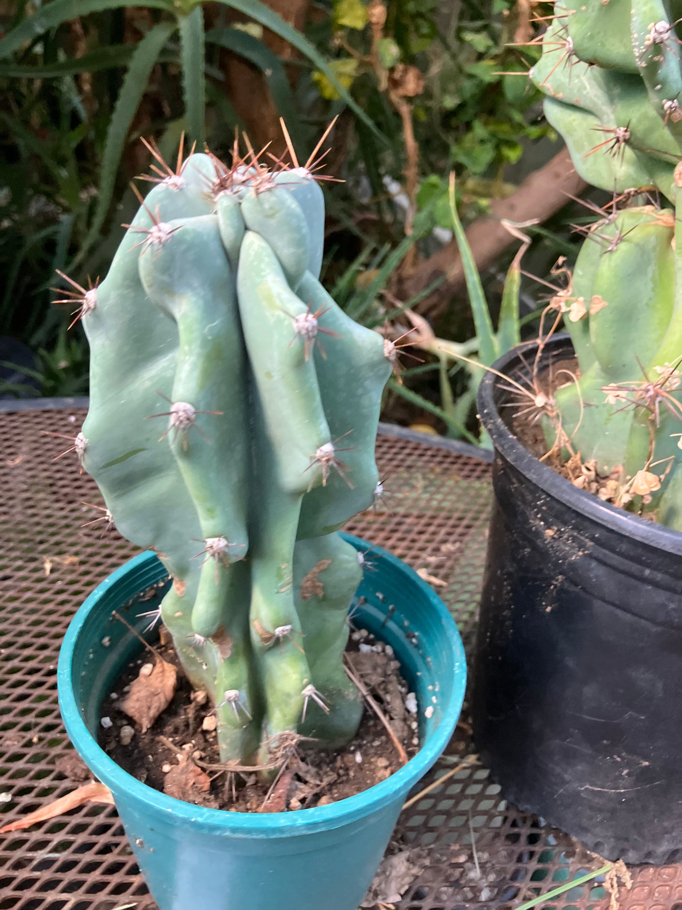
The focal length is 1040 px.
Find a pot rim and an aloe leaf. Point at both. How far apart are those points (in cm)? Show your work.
Pot rim: pixel (261, 821), depth ≈ 36.5 cm
Aloe leaf: pixel (123, 122), depth ≈ 74.6 cm
Offset across the image ≈ 38.7 cm
Depth offset = 74.6 - 36.5 = 38.1 cm
Distance = sqrt(offset across the image^2 + depth offset^2) = sqrt(38.7^2 + 38.1^2) = 54.3 cm
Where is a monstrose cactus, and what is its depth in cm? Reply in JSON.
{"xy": [237, 440], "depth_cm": 36.4}
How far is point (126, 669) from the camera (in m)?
0.47
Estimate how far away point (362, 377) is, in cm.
37.0
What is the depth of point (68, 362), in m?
0.90
